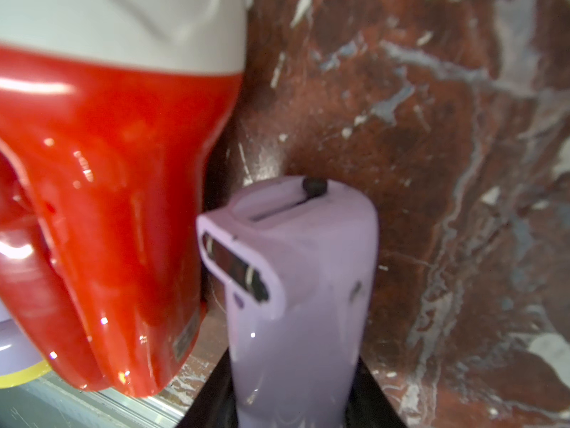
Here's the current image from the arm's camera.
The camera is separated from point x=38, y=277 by 7 centimetres.
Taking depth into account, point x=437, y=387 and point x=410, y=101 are 10 centimetres apart.
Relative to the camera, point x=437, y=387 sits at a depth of 9 centimetres.
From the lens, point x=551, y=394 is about 8 centimetres away.
